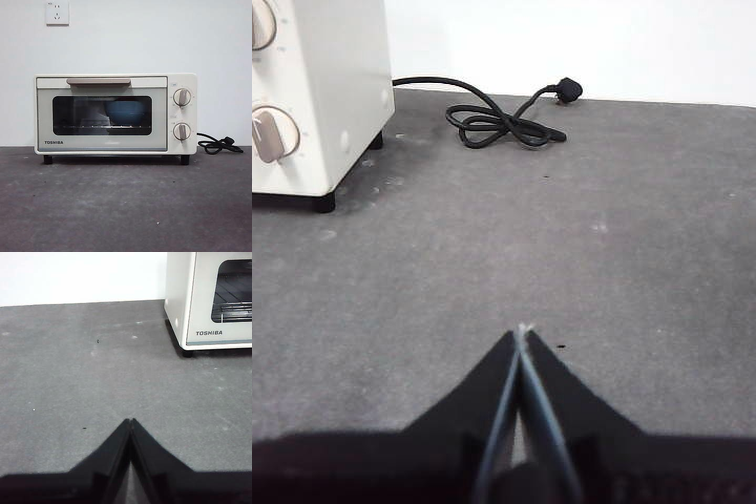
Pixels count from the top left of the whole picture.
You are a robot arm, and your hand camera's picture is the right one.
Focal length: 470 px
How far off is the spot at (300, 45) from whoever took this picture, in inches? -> 12.3 in.
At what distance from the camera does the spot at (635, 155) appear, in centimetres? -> 54.5 cm.
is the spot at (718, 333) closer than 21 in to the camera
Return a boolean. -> True
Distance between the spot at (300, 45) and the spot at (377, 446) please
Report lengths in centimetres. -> 32.3 cm.
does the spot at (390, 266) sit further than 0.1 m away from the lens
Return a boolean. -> True
